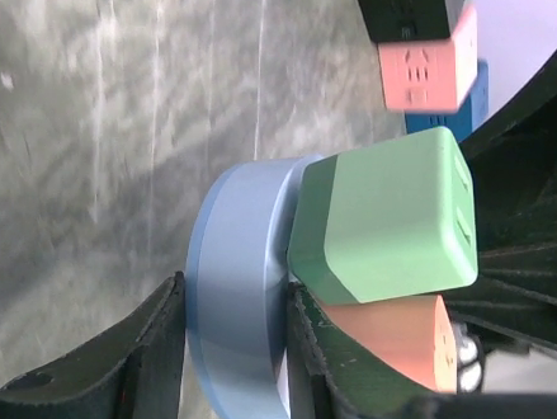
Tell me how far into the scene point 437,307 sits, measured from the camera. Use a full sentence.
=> By my estimate, point 437,307 is 0.137 m from the camera.
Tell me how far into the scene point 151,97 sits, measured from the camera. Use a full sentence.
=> By my estimate, point 151,97 is 0.208 m from the camera.
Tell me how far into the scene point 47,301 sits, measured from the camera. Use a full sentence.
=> By my estimate, point 47,301 is 0.178 m from the camera.
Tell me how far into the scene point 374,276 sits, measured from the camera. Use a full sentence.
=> By my estimate, point 374,276 is 0.128 m from the camera.
